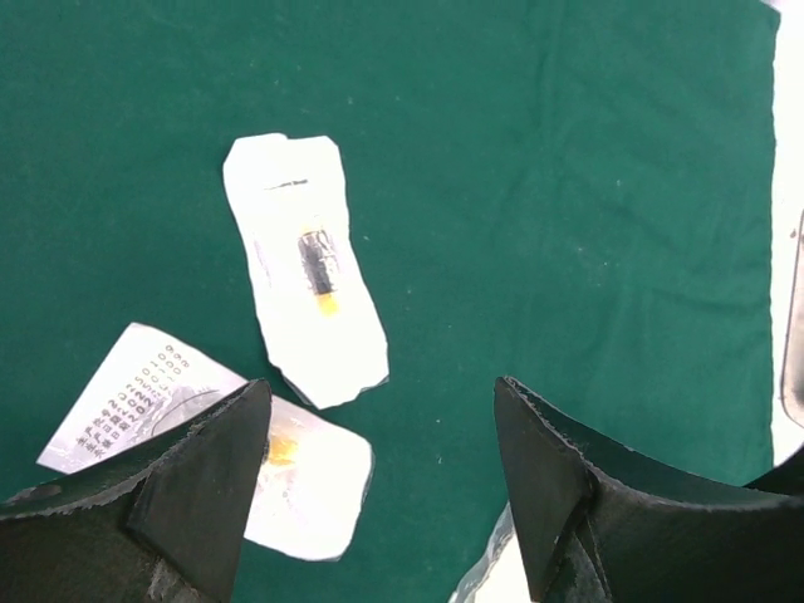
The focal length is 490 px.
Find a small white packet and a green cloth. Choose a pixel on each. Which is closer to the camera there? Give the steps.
Small white packet: at (285, 185), depth ≈ 20.3 cm
Green cloth: at (559, 162), depth ≈ 29.6 cm
Comparison: 20.3 < 29.6
Closer: small white packet
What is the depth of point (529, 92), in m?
0.287
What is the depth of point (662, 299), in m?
0.341
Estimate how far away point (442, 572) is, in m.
0.232
